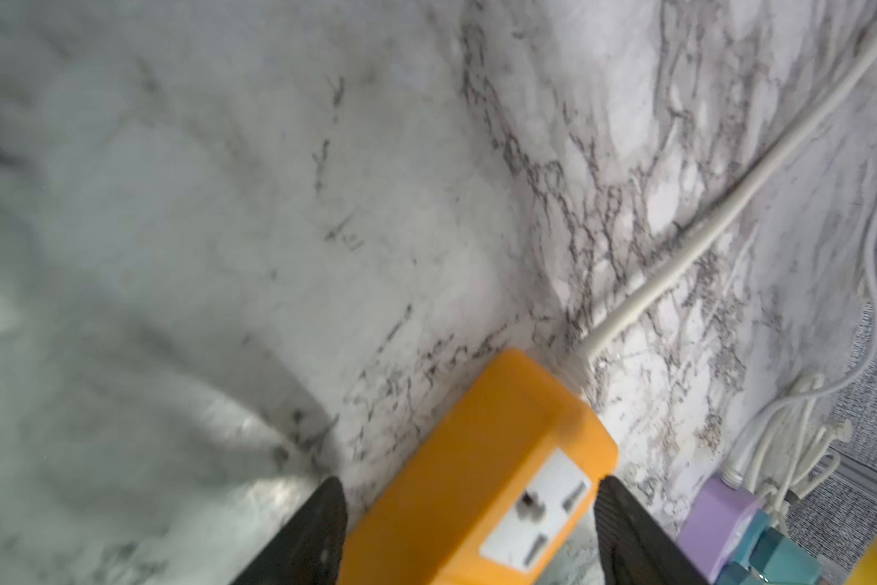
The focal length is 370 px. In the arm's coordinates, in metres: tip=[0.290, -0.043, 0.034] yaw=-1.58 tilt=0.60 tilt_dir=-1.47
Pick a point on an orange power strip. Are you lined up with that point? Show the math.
Orange power strip: pixel (483, 464)
Spot straight below the gripper: (424, 441)
Offset right in the picture ≈ 0.010 m
Offset up in the picture ≈ 0.000 m
Picture right, in the arm's axes = (cos(yaw), sin(yaw)) = (cos(-1.58), sin(-1.58)) = (-0.009, -1.000)
Picture up, in the arm's axes = (-sin(yaw), cos(yaw)) = (1.000, -0.009)
Move = offset right × picture right + offset up × picture up = 0.010 × (-0.009, -1.000) + 0.000 × (1.000, -0.009) = (0.000, -0.010) m
Target = tip + move = (0.290, -0.043) + (0.000, -0.010) = (0.290, -0.053) m
Length of the move = √(0.000² + (-0.010)²) = 0.010 m
Lined up (within 0.02 m)? 0.010 < 0.02, so yes
